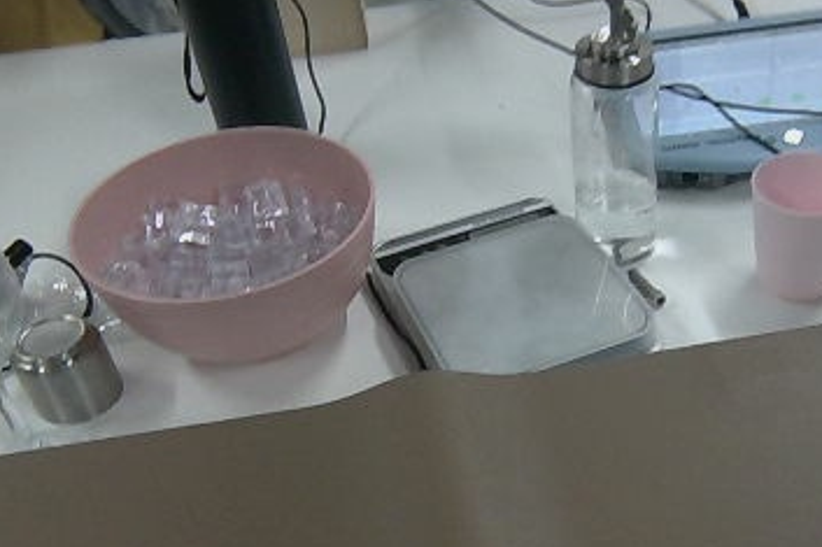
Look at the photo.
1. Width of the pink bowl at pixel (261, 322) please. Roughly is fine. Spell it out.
nineteen centimetres
